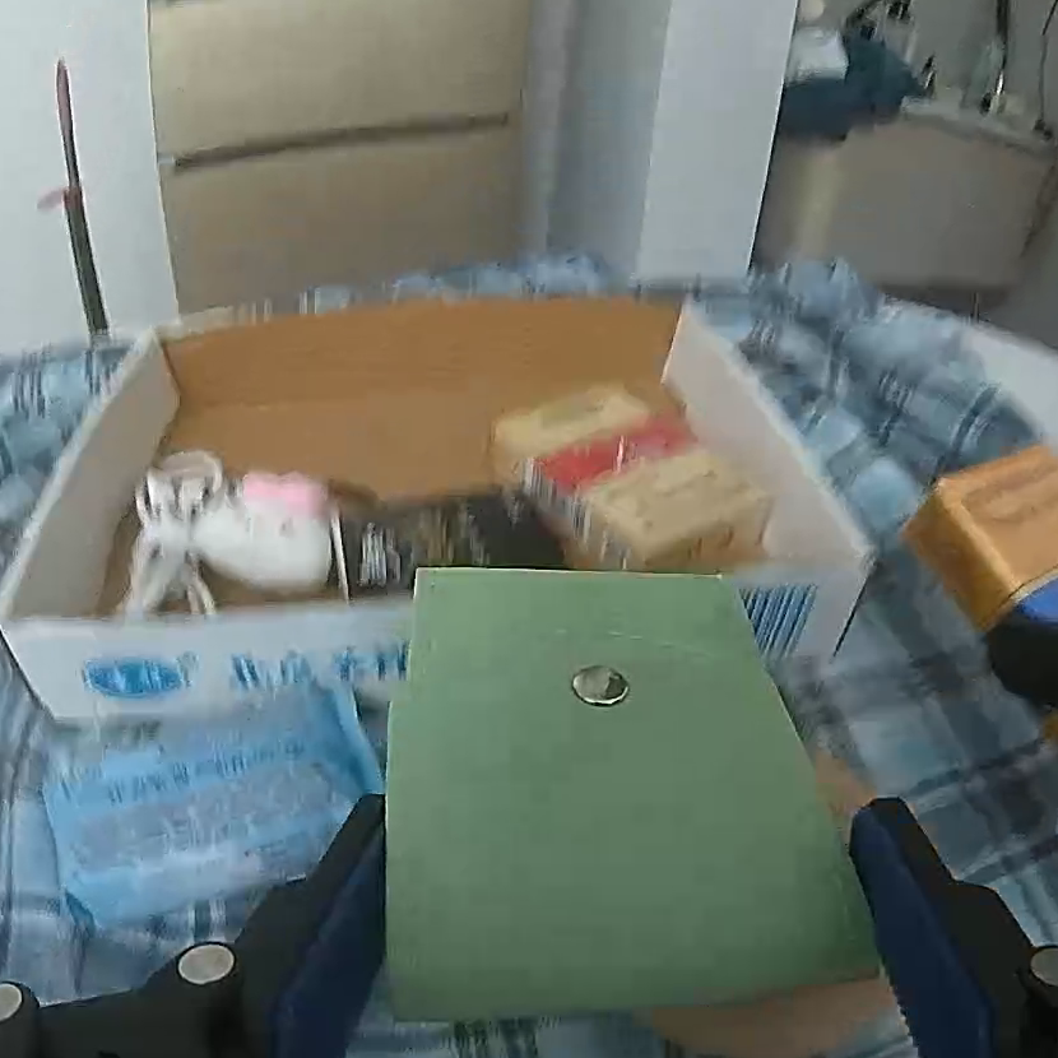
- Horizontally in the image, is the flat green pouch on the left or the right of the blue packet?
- Right.
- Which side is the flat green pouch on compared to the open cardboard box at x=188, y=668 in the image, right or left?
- Right.
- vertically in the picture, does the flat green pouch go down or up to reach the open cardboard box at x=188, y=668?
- Up.
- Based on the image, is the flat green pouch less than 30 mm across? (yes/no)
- No.
